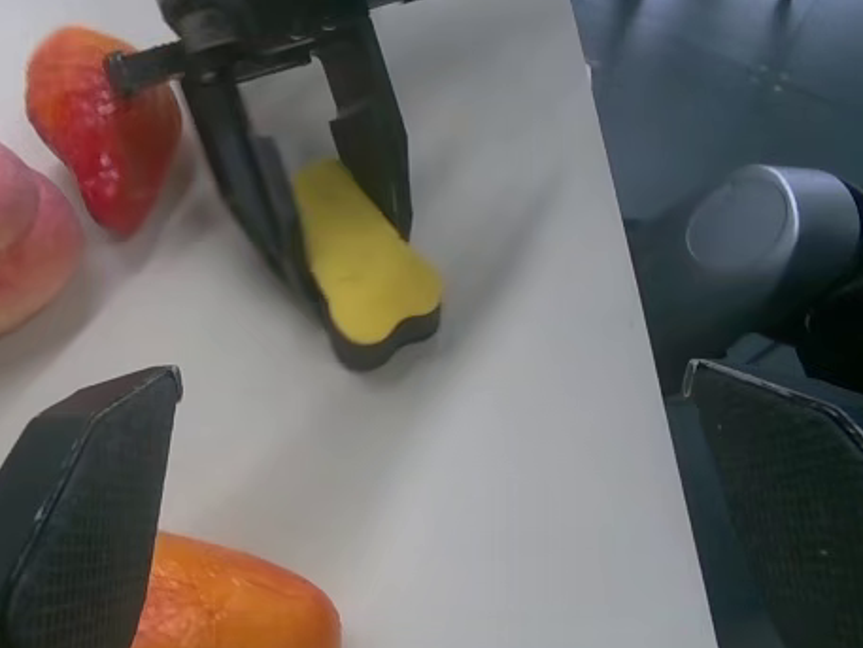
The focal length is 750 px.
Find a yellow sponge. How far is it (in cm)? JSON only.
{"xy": [382, 293], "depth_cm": 22.5}
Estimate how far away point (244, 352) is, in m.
0.237
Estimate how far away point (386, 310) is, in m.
0.223
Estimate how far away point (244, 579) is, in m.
0.162
